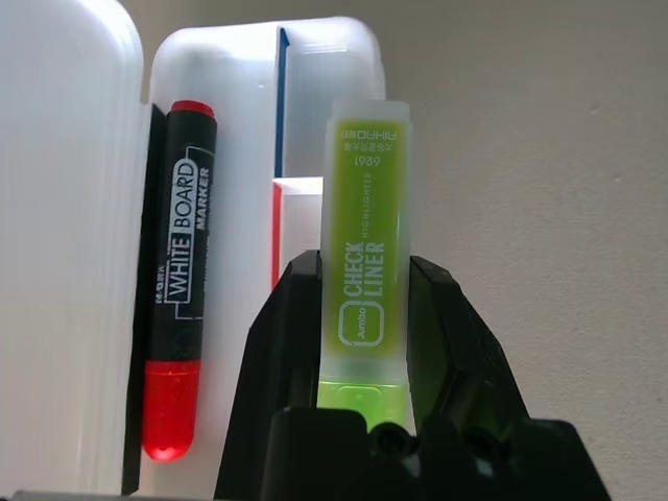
How wide does the marker located at (180, 293) measure? [millimetres]
16mm.
Compute the norm of the vector from the marker located at (180, 293) to the highlighter located at (367, 249). [millimetres]
71mm.
Which is further into the scene, the marker located at (180, 293) or the highlighter located at (367, 249)?
The marker.
How long is the marker located at (180, 293) from one end to the other? [millimetres]
126mm.
